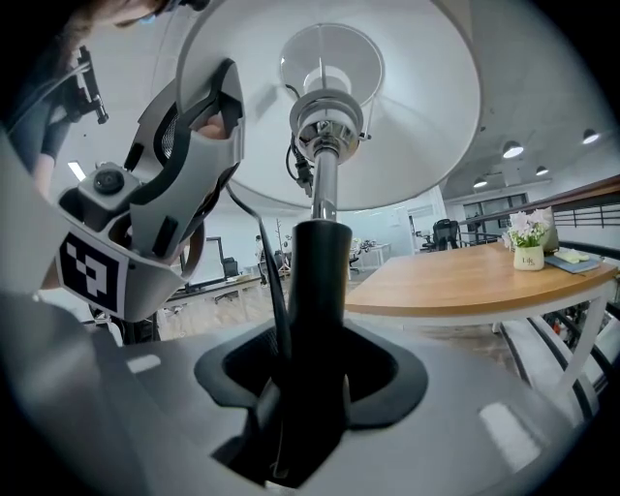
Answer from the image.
The vector from the surface at (224, 308) to the surface at (400, 210) has a length of 5.05 meters.
The scene depth at the surface at (224, 308) is 2.66 meters.
Depth-wise, of the surface at (231, 288) and the surface at (234, 270), the nearer is the surface at (231, 288).
As far as I can tell, the surface at (391, 248) is 3.78 meters from the camera.
Between the surface at (394, 223) and the surface at (443, 304), the one that lies farther from the camera is the surface at (394, 223).
